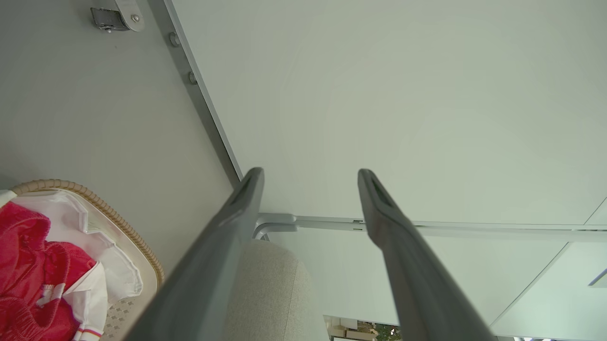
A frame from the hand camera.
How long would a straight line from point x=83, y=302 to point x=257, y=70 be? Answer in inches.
21.4 inches or so.

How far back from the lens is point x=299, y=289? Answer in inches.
23.7 inches, roughly.

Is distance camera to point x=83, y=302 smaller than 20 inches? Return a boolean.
true

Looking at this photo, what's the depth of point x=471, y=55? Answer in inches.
18.2 inches or so.

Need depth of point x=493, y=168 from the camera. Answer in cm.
Close to 61.8 centimeters.

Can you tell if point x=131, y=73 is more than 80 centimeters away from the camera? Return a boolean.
false

